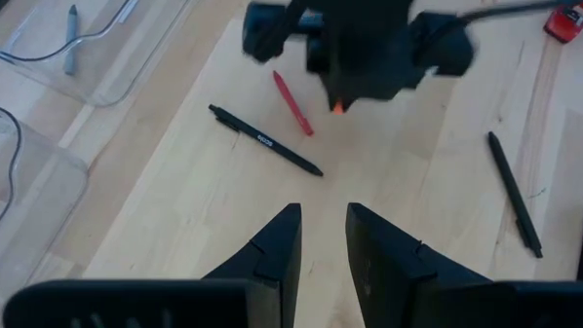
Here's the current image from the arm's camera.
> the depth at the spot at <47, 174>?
Approx. 12.8 inches.
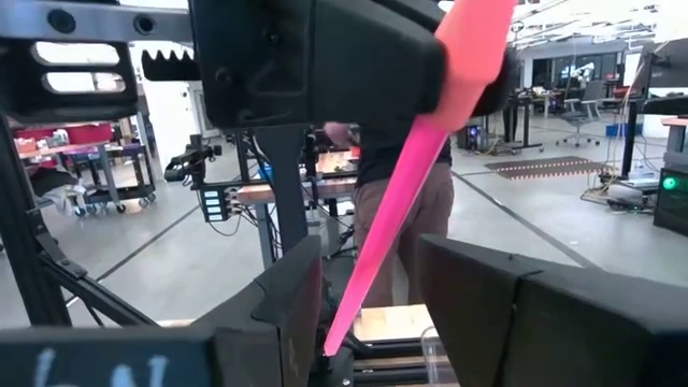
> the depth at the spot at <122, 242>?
Approx. 137.9 inches.
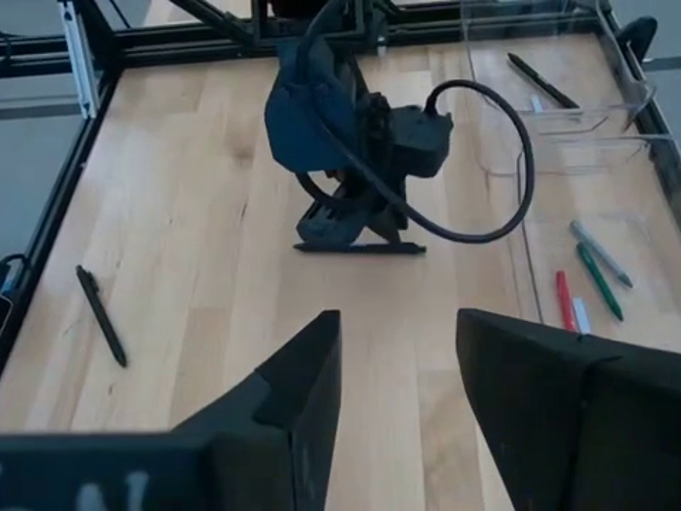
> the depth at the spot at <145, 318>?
Approx. 19.7 inches.
